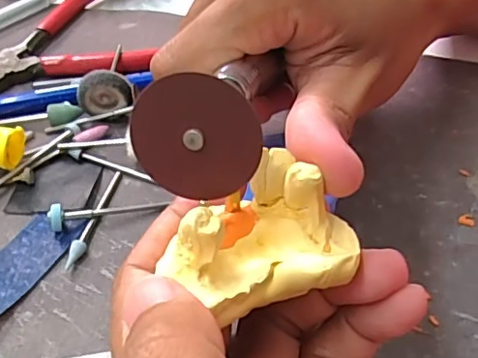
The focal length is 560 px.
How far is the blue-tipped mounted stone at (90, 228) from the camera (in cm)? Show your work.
Opposite edges: (115, 172), (67, 271)
Actual size ≈ 4.2 cm
Apparent size = √((115 - 67)² + (271 - 172)²) = 110 px
Depth = focal length · actual size / apparent size = 560 · 4.2 / 110 = 21.4 cm
